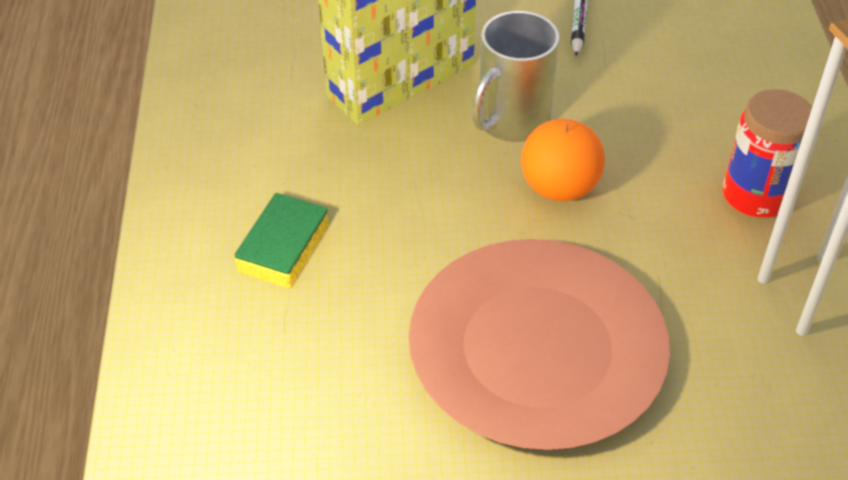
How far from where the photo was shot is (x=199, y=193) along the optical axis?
1.251 meters

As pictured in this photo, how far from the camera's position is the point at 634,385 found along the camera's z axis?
1.078 m

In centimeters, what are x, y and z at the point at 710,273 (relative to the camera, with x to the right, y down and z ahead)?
(27.8, 3.3, 117.9)

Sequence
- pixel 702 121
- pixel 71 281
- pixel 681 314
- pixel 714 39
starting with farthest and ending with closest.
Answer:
1. pixel 71 281
2. pixel 714 39
3. pixel 702 121
4. pixel 681 314

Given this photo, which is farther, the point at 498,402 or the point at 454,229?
the point at 454,229

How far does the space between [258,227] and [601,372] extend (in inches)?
14.12

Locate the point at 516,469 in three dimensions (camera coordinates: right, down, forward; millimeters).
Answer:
(79, 196, 1036)

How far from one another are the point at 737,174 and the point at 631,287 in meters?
0.166

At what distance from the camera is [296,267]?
116.4 cm

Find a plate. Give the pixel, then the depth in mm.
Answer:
[539, 344], 1118 mm

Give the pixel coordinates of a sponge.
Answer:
[282, 240]

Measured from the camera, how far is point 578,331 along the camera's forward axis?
112.8 centimetres

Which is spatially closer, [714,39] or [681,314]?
[681,314]

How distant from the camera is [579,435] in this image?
104.1 cm

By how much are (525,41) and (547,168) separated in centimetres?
17.3

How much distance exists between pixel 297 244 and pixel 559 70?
0.397 m

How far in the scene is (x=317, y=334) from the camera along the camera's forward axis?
3.712ft

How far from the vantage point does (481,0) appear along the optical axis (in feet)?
4.792

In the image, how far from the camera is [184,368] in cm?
110.7
